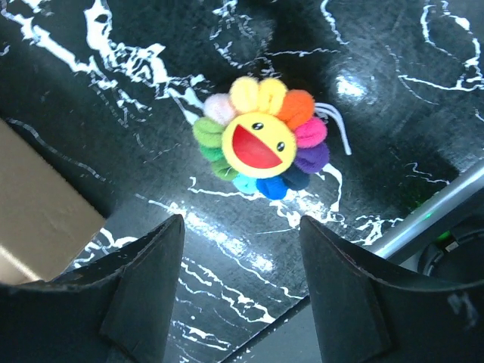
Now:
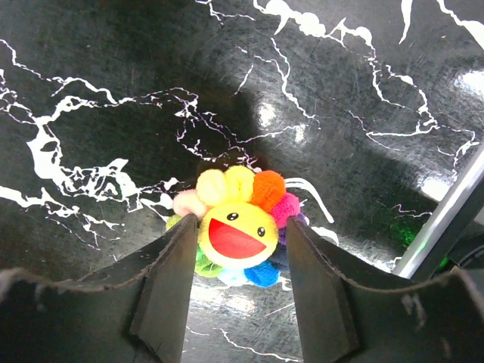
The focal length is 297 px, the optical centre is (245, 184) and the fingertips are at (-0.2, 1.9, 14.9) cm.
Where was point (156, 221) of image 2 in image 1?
[178, 114]
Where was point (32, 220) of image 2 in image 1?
[79, 85]
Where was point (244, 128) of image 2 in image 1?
[275, 40]
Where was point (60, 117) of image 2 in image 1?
out of view
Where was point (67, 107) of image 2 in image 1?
out of view
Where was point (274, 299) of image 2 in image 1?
[268, 220]
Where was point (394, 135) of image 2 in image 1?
[429, 85]
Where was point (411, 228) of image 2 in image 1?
[422, 192]
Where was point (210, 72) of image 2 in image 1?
out of view
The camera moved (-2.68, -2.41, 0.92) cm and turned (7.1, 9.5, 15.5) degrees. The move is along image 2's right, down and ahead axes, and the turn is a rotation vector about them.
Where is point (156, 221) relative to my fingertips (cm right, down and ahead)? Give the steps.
Same point in image 1: (178, 114)
Lens distortion: small
Corrected for the turn = (178, 114) rotated by (-7.1, -9.5, -15.5) degrees = (114, 177)
Parallax in y = 177 − 221 = -44 px
Pixels from centre = 177 − 184 = -7 px
Depth = (focal length × move down − pixels from centre × move ahead) ÷ parallax = (297 × (-2.41) − (-7) × 0.92) ÷ (-44) = (-715.77 − (-6.44)) ÷ (-44) = -709.33 ÷ (-44) = 16.1 cm
Right of the camera = (x − centre x) × depth ÷ focal length = (156 − 245) × 16.1 ÷ 297 = -4.8 cm
Down from the camera = (y − centre y) × depth ÷ focal length = (221 − 184) × 16.1 ÷ 297 = 2.0 cm
Offset = (right, down, depth) − fingertips = (-4.8, 2.0, 16.1) − (-0.2, 1.9, 14.9) = (-4.6, 0.1, 1.2) cm
Between the fingers? maybe
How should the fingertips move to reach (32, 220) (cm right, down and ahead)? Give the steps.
Same point in image 1: (79, 85)
Lens distortion: small
Corrected for the turn = (79, 85) rotated by (-7.1, -9.5, -15.5) degrees = (-5, 173)
Parallax in y = 173 − 220 = -47 px
Pixels from centre = 173 − 184 = -11 px
Depth = (focal length × move down − pixels from centre × move ahead) ÷ parallax = (297 × (-2.41) − (-11) × 0.92) ÷ (-47) = (-715.77 − (-10.12)) ÷ (-47) = -705.65 ÷ (-47) = 15.0 cm
Right of the camera = (x − centre x) × depth ÷ focal length = (32 − 245) × 15.0 ÷ 297 = -10.8 cm
Down from the camera = (y − centre y) × depth ÷ focal length = (220 − 184) × 15.0 ÷ 297 = 1.8 cm
Offset = (right, down, depth) − fingertips = (-10.8, 1.8, 15.0) − (-0.2, 1.9, 14.9) = (-10.6, -0.1, 0.1) cm
Between the fingers? no
